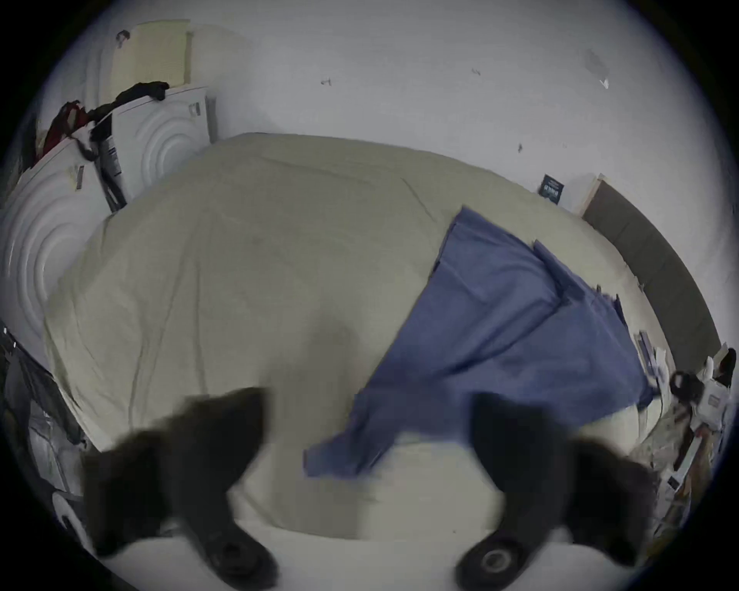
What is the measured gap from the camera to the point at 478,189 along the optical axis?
1.872 feet

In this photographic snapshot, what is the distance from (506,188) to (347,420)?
3.079 feet

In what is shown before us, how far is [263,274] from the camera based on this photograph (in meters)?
0.24

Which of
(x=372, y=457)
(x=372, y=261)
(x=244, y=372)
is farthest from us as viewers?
(x=372, y=261)

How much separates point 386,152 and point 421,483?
852mm

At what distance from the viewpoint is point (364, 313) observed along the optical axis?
8.96 inches

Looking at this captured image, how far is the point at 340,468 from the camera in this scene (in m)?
0.13

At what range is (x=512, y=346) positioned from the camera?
8.72 inches

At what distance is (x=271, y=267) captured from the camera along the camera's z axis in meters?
0.25

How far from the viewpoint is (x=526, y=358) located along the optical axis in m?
0.21

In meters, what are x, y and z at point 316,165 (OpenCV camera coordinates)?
(-0.133, -0.324, 0.468)

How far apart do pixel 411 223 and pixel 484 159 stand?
0.91 meters

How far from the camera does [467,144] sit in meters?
0.81

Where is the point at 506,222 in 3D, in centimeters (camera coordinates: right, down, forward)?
(32.9, -17.8, 44.2)

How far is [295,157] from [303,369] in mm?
572

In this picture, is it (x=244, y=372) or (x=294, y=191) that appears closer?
(x=244, y=372)

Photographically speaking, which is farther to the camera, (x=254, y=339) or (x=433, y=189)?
(x=433, y=189)

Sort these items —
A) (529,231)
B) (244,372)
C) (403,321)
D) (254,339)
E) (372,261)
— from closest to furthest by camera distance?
(244,372), (254,339), (403,321), (372,261), (529,231)

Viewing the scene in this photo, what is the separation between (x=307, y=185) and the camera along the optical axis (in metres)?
0.39

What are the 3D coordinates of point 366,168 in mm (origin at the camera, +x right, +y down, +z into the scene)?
(-8, -326, 494)

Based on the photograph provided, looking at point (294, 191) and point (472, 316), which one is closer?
point (472, 316)

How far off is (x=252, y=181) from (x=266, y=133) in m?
0.72

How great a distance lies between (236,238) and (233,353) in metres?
0.18
